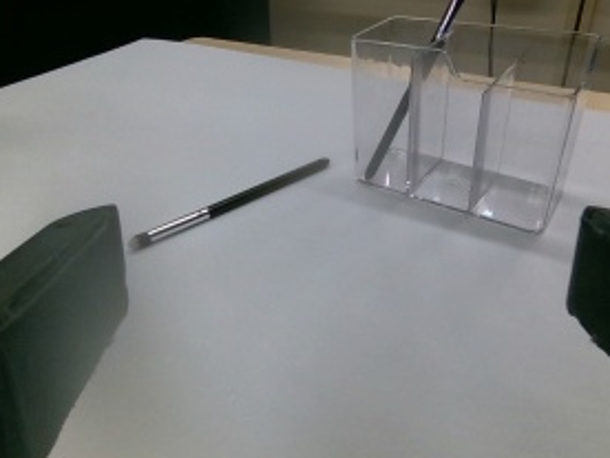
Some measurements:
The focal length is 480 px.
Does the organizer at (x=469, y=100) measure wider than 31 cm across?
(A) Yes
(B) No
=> B
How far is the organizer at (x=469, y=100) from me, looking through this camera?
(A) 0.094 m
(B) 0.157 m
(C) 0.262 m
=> C
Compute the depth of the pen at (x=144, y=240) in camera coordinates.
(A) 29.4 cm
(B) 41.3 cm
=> A
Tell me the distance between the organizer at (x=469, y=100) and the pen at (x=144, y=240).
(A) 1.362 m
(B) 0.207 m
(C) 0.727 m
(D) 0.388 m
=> B
